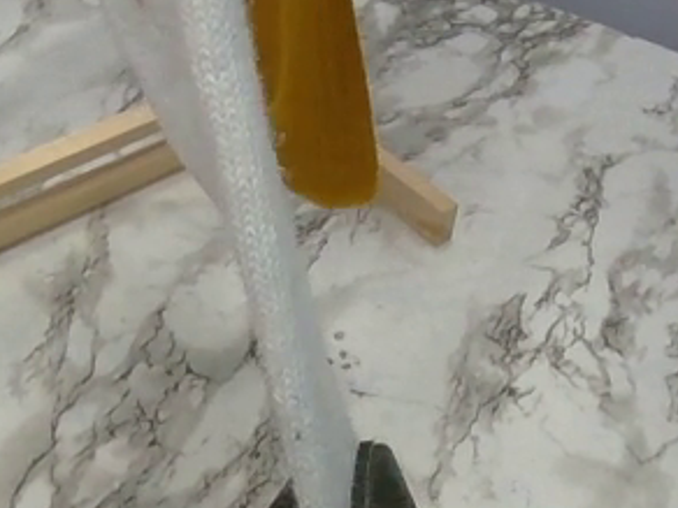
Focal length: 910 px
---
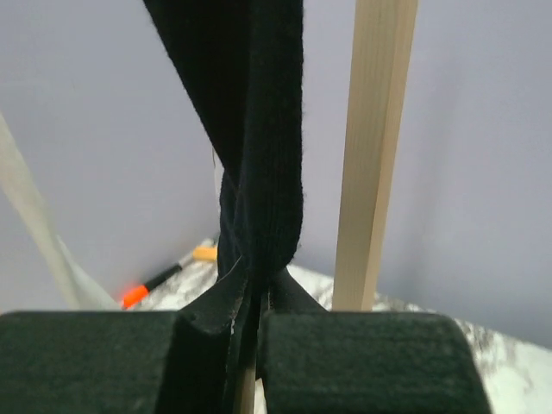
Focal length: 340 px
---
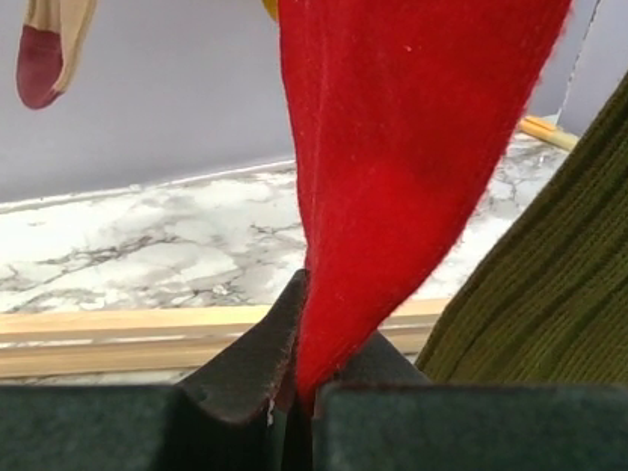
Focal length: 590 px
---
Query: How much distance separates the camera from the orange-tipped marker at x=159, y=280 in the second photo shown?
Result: 51.7 centimeters.
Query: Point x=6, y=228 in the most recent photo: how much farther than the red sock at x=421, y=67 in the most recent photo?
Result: 40.3 centimeters.
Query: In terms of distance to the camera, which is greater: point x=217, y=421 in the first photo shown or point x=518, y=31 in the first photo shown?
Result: Point x=518, y=31 in the first photo shown.
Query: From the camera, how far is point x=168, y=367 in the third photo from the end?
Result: 42.1 centimeters.
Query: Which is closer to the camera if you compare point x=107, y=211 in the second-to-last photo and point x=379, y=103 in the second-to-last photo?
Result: Point x=379, y=103 in the second-to-last photo.
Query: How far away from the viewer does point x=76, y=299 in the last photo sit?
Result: 41.9 centimeters.
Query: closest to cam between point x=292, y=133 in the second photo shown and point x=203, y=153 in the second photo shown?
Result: Point x=292, y=133 in the second photo shown.
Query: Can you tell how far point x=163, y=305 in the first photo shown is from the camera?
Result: 44.9 centimeters.
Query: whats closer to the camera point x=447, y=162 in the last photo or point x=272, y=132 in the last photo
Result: Point x=447, y=162 in the last photo.
